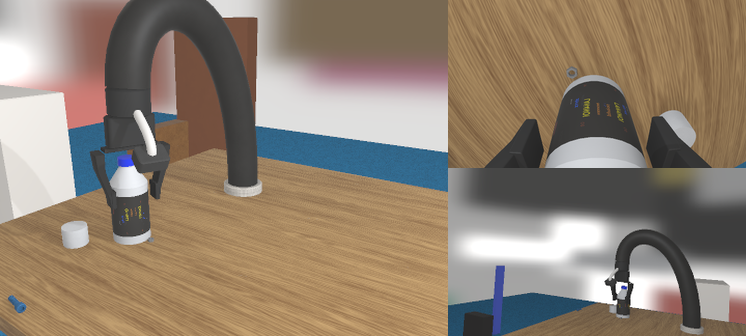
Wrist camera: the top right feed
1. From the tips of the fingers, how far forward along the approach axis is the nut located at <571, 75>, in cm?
Approximately 7 centimeters.
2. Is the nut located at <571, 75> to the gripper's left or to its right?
That's left.
